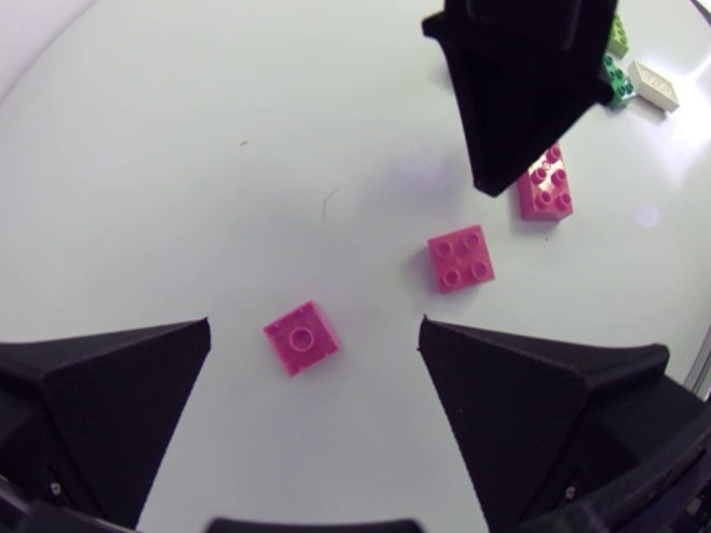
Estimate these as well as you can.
The point at (x=362, y=473) farther than the point at (x=547, y=114) by? -> 0.094 m.
Answer this for the image: the point at (x=301, y=240) closer to the camera than the point at (x=513, y=361)? -> No.
How far away from the viewer does the point at (x=371, y=240) sit? -> 0.204 m.
